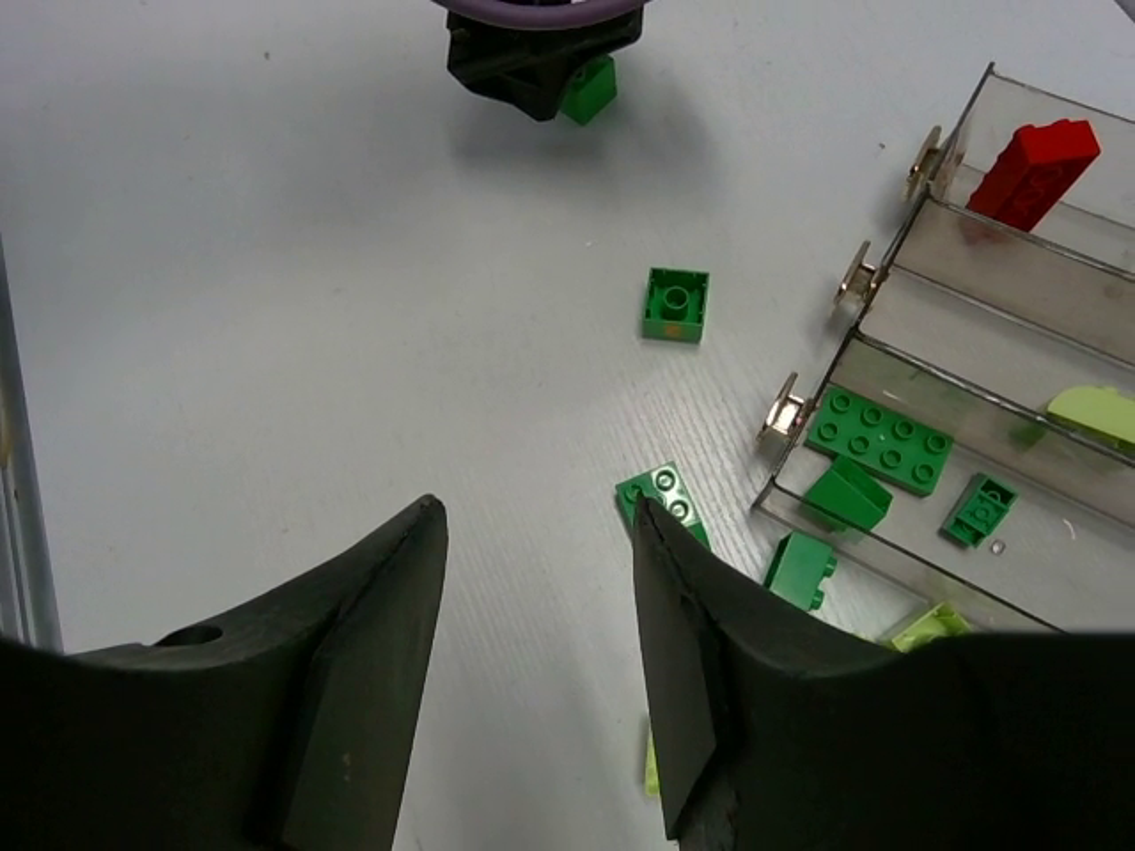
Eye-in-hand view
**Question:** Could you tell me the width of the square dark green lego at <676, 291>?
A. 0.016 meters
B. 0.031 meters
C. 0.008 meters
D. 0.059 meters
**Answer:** B

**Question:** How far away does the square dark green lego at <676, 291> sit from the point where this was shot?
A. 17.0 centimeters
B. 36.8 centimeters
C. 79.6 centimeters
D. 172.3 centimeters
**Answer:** B

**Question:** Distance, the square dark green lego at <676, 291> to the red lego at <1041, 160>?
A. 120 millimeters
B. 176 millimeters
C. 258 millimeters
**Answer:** B

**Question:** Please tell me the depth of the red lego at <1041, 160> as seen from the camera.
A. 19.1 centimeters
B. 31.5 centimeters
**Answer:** B

